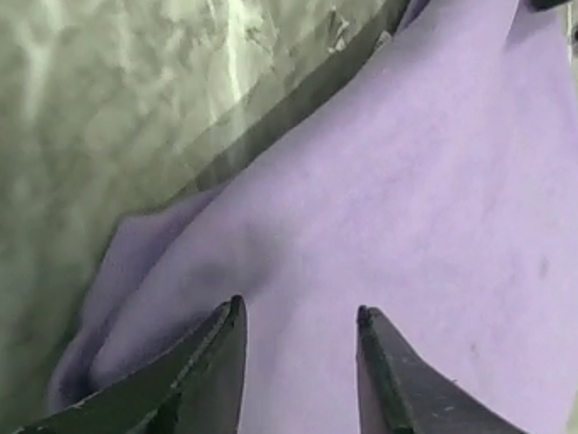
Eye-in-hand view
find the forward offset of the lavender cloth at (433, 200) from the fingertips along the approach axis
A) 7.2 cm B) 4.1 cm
A
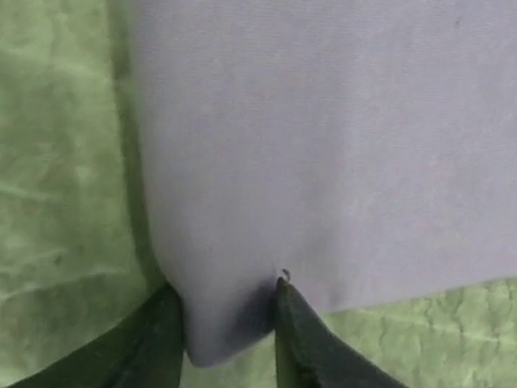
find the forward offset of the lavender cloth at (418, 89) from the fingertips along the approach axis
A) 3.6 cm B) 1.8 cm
A
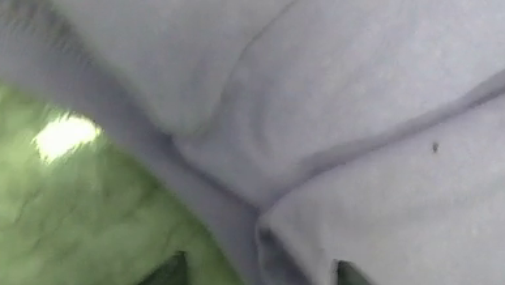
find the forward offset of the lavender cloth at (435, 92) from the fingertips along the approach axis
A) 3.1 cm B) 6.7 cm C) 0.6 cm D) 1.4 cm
B
